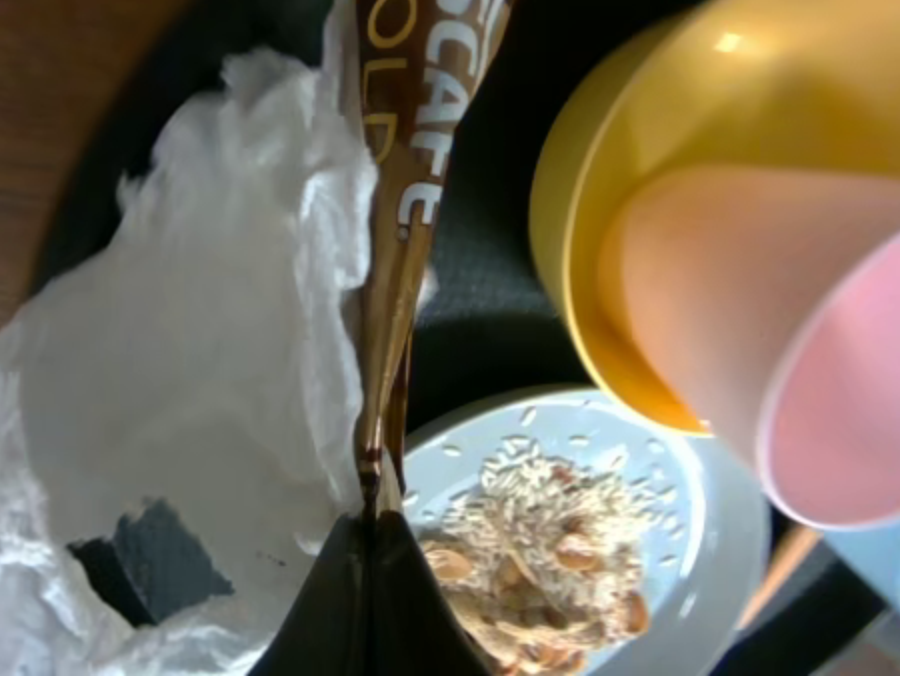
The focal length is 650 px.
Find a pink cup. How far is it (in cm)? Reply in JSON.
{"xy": [809, 287], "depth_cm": 11.8}
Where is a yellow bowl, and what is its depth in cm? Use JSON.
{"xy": [831, 69], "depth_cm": 17.9}
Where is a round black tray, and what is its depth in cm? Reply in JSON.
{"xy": [493, 345], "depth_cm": 21.1}
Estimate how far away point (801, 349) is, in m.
0.119
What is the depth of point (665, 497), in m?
0.246
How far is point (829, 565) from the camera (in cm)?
29.1
